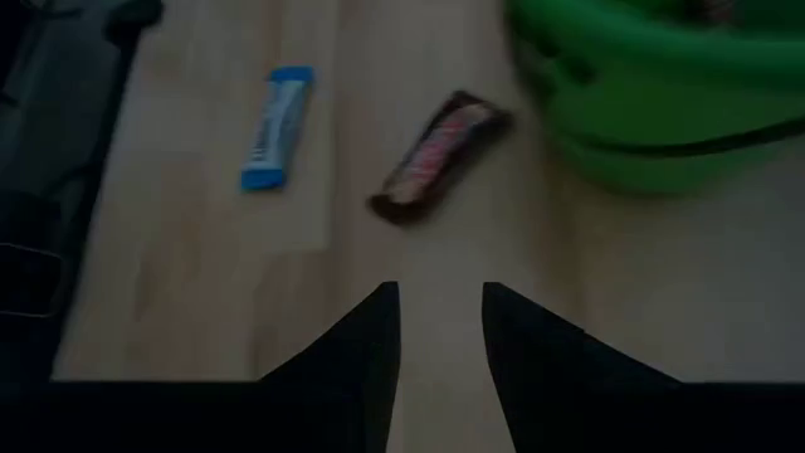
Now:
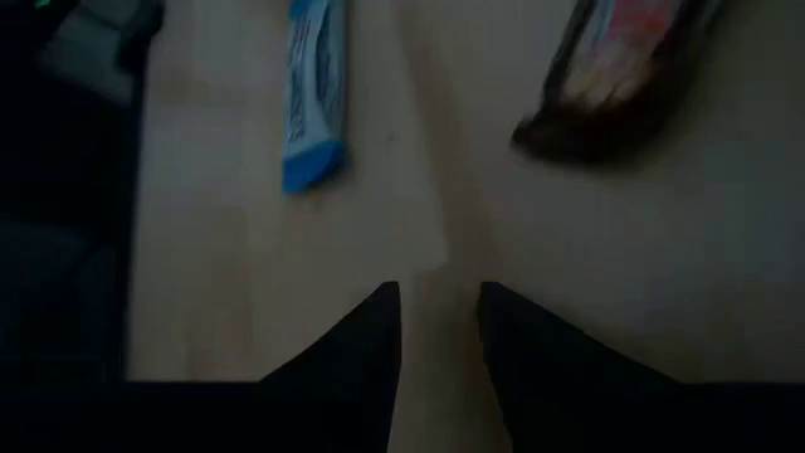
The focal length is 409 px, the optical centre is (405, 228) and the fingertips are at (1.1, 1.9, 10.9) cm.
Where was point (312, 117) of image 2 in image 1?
[271, 153]
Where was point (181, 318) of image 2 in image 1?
[140, 241]
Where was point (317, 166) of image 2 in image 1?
[266, 182]
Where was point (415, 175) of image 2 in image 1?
[319, 203]
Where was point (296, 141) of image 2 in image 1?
[255, 161]
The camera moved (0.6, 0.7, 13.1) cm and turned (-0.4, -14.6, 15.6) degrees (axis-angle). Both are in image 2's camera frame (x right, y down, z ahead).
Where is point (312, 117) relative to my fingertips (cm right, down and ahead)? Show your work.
In image 1: (271, 153)
Lens distortion: small
With the camera's turn undone = (271, 153) rotated by (0.4, 14.6, -15.6) degrees = (364, 177)
Disparity in y = 177 − 117 = 60 px
Pixels from centre = 177 − 228 = -51 px
Depth = (focal length × move down − pixels from centre × move ahead) ÷ disparity = (409 × 0.7 − (-51) × 13.1) ÷ 60 = (286.3 − (-668.1)) ÷ 60 = 954.4 ÷ 60 = 15.9 cm
Right of the camera = (x − centre x) × depth ÷ focal length = (312 − 405) × 15.9 ÷ 409 = -3.6 cm
Down from the camera = (y − centre y) × depth ÷ focal length = (117 − 228) × 15.9 ÷ 409 = -4.3 cm
Offset = (right, down, depth) − fingertips = (-3.6, -4.3, 15.9) − (1.1, 1.9, 10.9) = (-4.7, -6.2, 5.0) cm
Between the fingers? no
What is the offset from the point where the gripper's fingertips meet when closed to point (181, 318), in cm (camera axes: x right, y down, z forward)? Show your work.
In image 1: (140, 241)
Lens distortion: small
With the camera's turn undone = (140, 241) rotated by (0.4, 14.6, -15.6) degrees = (279, 286)
Disparity in x = 279 − 181 = 98 px
Pixels from centre = 279 − 405 = -126 px
Depth = (focal length × move right − pixels from centre × move ahead) ÷ disparity = (409 × 0.6 − (-126) × 13.1) ÷ 98 = (245.4 − (-1650.6)) ÷ 98 = 1896 ÷ 98 = 19.3 cm
Right of the camera = (x − centre x) × depth ÷ focal length = (181 − 405) × 19.3 ÷ 409 = -10.6 cm
Down from the camera = (y − centre y) × depth ÷ focal length = (318 − 228) × 19.3 ÷ 409 = 4.2 cm
Offset = (right, down, depth) − fingertips = (-10.6, 4.2, 19.3) − (1.1, 1.9, 10.9) = (-11.7, 2.3, 8.4) cm
Between the fingers? no
